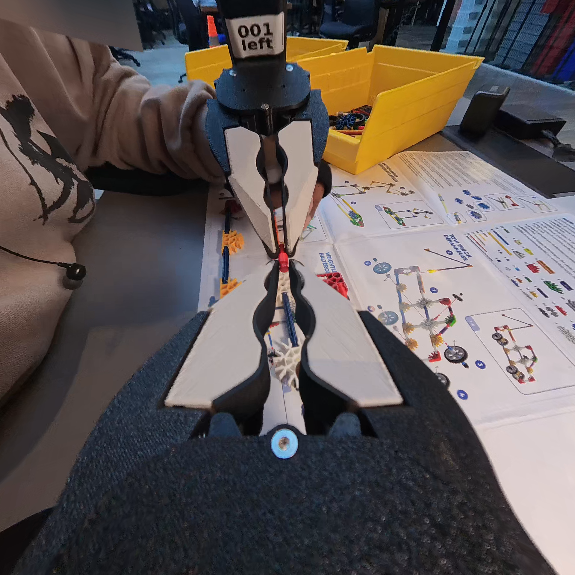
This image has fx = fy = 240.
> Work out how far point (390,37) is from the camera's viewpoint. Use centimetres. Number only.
296.7
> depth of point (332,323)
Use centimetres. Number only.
8.9
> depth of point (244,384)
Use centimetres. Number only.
6.8
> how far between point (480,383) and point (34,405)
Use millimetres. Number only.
318
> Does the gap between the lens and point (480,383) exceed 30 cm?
No
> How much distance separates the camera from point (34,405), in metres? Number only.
0.170
